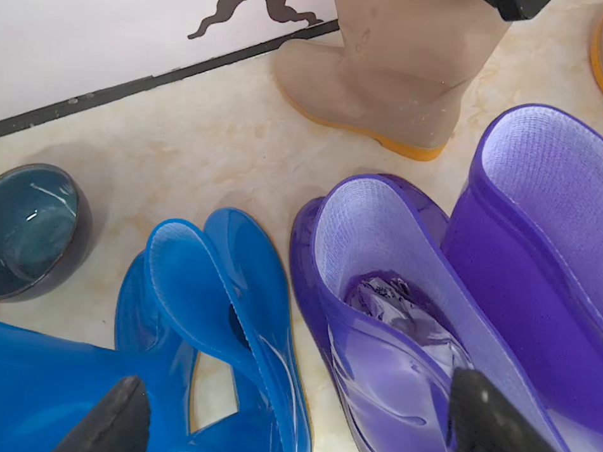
Measured from the camera, is the surface at [514, 86] farther than the surface at [571, 341]? Write 1 for yes and 0 for no.

1

What's the camera's distance to the surface at [185, 61], in millimeters?

Somewhere near 602 mm.

Determine whether the surface at [45, 248] is positioned at a distance of less than 370 mm from the camera. Write 1 for yes and 0 for no.

0

how far away is the surface at [185, 61] from the surface at [288, 254]
(in millimeters)

They're about 328 mm apart.

Judging by depth only, is the surface at [201, 185] nearer to the viewer than the surface at [234, 257]? Write 1 for yes and 0 for no.

0

Find the real distance, not the image one, between the surface at [234, 257] and the surface at [571, 341]. (in millimeters)

Roughly 290 mm.

How far back from the lens is the surface at [288, 254], in millimeters?

The surface at [288, 254] sits about 473 mm away.

how far away is the surface at [201, 185] from the surface at [514, 86]
(in millimeters)

~404 mm

